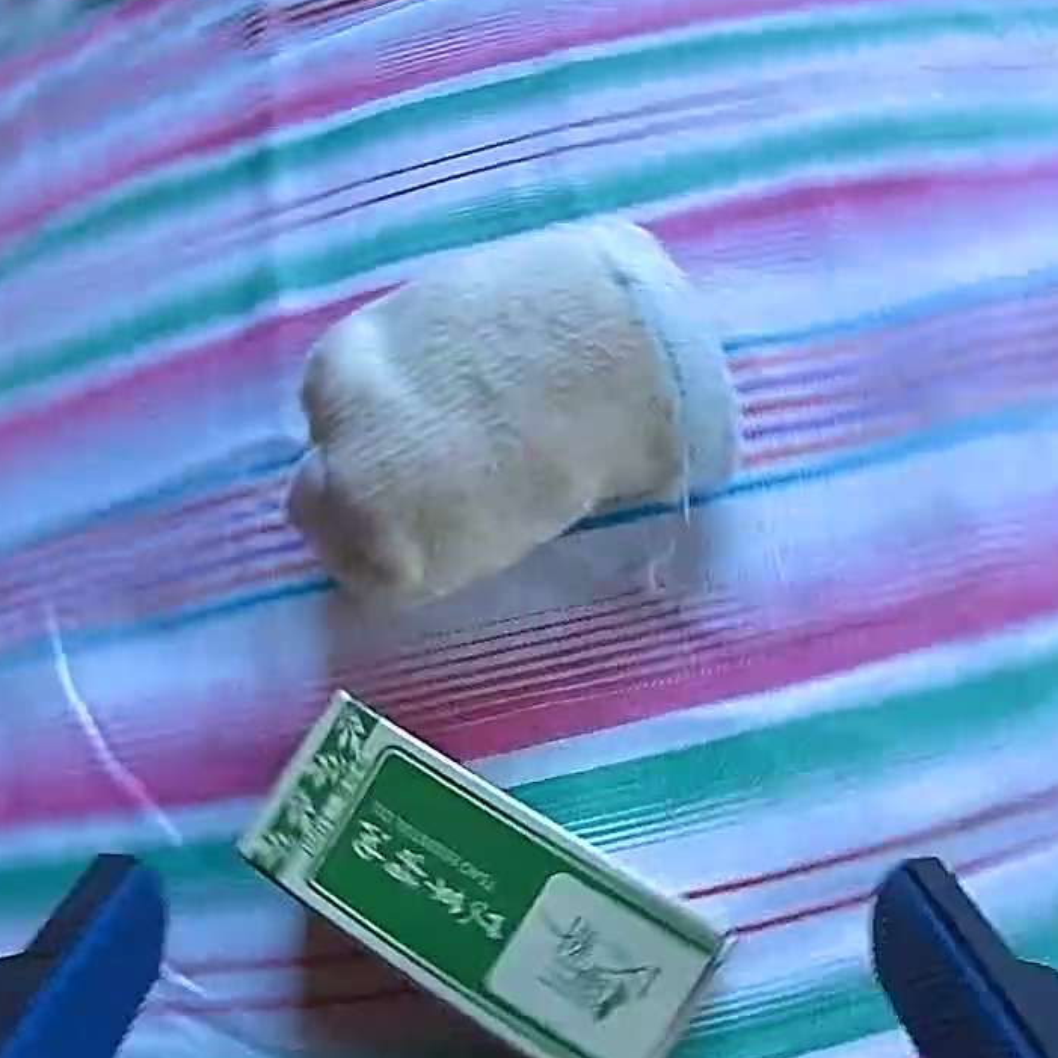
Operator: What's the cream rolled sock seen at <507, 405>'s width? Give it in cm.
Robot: 7.6 cm, roughly.
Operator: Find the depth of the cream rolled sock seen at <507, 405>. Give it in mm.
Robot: 146 mm from the camera.
